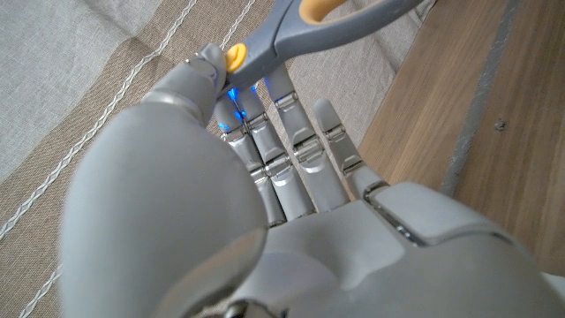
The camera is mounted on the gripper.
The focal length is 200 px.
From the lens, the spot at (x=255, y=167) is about 116 mm away.
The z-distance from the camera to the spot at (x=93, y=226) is 33 mm.
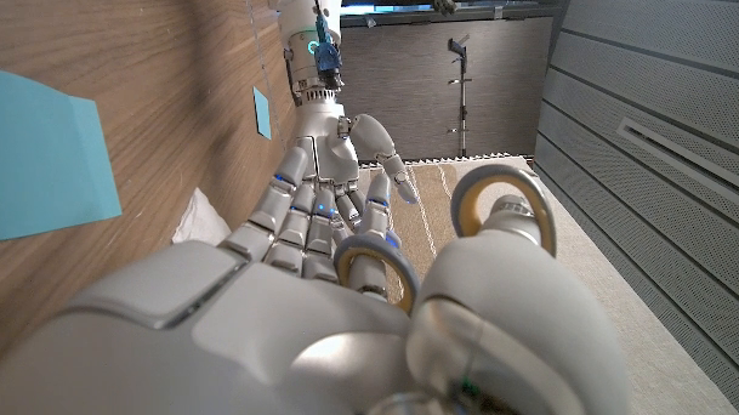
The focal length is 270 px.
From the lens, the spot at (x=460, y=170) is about 1049 mm away.
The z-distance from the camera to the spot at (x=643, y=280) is 1322 mm.
